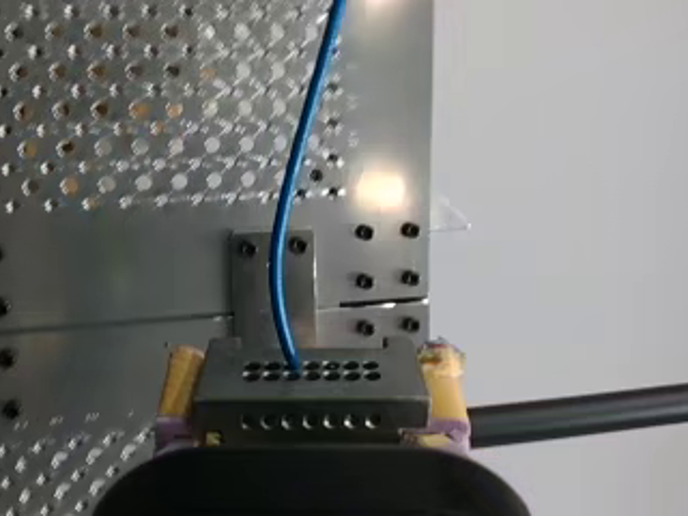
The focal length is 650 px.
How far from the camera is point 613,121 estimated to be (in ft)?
1.550

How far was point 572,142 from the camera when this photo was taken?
0.468 m

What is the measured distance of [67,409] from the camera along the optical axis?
373 millimetres

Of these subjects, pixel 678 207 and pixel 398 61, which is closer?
pixel 398 61

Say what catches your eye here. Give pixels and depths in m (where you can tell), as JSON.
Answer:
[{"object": "black connector", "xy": [310, 392]}, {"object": "small bolted plate", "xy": [250, 282], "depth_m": 0.384}]

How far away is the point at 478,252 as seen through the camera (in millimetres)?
460

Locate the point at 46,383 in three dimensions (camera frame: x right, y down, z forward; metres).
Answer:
(-0.174, 0.073, 0.368)

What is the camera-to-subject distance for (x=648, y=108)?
18.78 inches

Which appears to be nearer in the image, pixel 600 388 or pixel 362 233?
pixel 362 233

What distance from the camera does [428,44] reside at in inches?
15.37

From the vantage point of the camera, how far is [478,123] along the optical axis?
0.451 meters

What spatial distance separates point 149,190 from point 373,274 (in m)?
0.144

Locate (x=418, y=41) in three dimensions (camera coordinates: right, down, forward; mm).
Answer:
(43, -127, 390)

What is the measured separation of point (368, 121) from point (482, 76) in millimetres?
103

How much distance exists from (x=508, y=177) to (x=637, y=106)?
106 millimetres

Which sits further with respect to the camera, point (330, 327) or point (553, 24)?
point (553, 24)

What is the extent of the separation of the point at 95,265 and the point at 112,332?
1.60 inches

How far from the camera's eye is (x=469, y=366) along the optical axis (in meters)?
0.474
